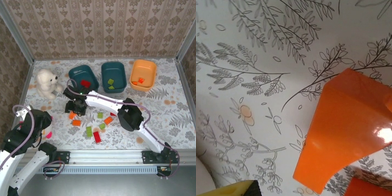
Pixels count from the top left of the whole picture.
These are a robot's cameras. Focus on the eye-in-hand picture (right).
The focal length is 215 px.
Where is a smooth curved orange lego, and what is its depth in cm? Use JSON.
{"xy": [350, 124], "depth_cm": 9.3}
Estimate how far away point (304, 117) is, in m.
0.14
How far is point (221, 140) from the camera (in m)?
0.19
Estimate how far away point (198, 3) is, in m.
0.14
